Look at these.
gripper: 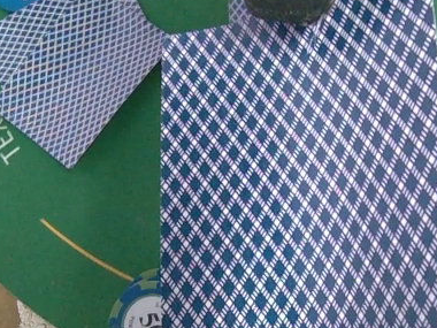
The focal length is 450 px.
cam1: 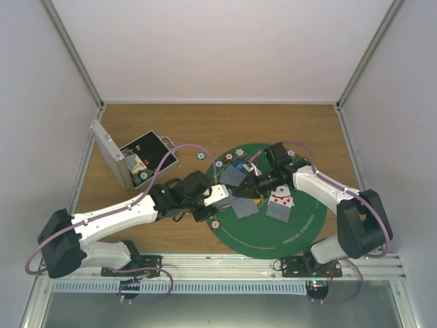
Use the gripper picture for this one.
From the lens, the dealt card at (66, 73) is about 9 inches away.
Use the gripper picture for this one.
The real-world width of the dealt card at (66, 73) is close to 3 inches.
